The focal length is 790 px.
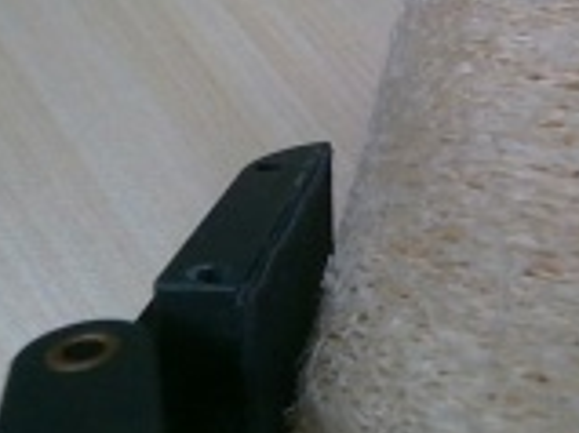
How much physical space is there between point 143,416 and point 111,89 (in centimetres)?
11.8

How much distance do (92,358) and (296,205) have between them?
0.024 meters

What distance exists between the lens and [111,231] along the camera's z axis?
159 mm

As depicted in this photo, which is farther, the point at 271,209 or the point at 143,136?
the point at 143,136

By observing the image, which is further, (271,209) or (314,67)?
(314,67)

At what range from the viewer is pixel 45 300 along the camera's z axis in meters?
0.158

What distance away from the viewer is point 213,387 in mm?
72

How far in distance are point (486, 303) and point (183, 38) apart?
122 millimetres

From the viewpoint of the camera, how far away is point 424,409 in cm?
6.3

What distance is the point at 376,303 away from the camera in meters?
0.070

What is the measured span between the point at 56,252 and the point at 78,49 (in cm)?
4.4

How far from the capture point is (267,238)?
0.076 meters

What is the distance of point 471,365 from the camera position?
6.2 centimetres

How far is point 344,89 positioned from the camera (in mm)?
157

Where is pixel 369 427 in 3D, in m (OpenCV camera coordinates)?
(0.007, 0.017, 0.066)

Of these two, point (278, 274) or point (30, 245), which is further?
point (30, 245)

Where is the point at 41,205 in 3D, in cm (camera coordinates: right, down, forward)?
(-4.6, -0.3, 16.5)

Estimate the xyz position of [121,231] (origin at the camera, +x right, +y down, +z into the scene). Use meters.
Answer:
(-0.030, 0.002, 0.159)

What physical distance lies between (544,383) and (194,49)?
0.125 m

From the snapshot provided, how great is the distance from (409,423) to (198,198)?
99 mm

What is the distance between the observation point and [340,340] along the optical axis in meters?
0.072
